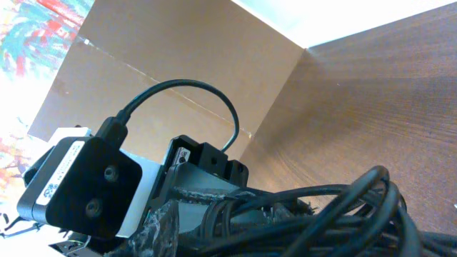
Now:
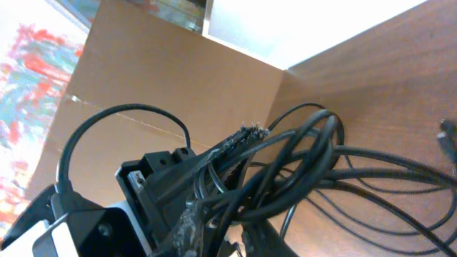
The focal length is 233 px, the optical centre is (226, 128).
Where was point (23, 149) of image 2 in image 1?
[28, 86]
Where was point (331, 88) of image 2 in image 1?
[351, 75]
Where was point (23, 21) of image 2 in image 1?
out of view
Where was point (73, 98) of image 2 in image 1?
[86, 41]
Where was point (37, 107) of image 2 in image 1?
[45, 46]
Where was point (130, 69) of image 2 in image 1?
[147, 20]
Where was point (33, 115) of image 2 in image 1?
[40, 53]
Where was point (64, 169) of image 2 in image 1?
moved
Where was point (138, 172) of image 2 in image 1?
moved
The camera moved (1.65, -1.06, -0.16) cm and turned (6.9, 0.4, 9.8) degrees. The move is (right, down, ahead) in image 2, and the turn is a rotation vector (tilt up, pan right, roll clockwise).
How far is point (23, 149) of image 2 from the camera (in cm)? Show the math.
Same point in image 1: (28, 86)
Lens distortion: small
Corrected for the turn = (28, 86) rotated by (-6.9, -0.4, -9.8) degrees = (24, 148)
Disparity in x = 24 - 23 = 1 px, too small to triangulate
Depth by eye ≈ 222.3 cm
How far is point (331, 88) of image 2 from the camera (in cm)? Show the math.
Same point in image 1: (351, 75)
Lens distortion: small
Corrected for the turn = (351, 75) rotated by (-6.9, -0.4, -9.8) degrees = (338, 84)
Disparity in x = 338 - 331 = 7 px, too small to triangulate
Depth by eye ≈ 57.7 cm
